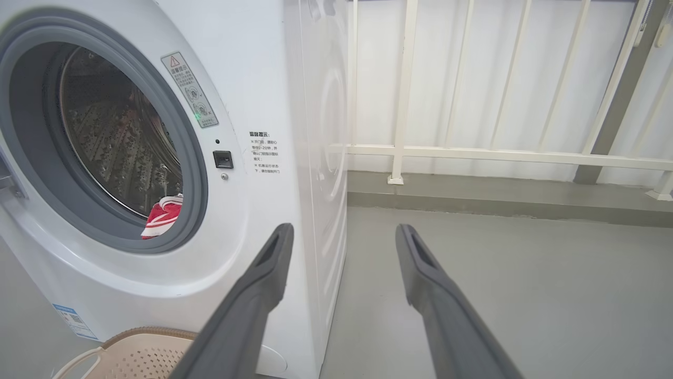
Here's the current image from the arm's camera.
In this image, the depth of point (320, 357) is roughly 19.8 inches.
Point (401, 205) and point (247, 343) are 45.2 inches apart.
In the real scene, point (182, 60) and point (612, 169) are separated by 68.8 inches, point to point.
Point (182, 60) sits 10.6 inches from the camera.
Point (568, 240) lies at roughly 36.5 inches from the camera.
Between point (203, 27) and point (247, 343), the lens is nearest to point (247, 343).
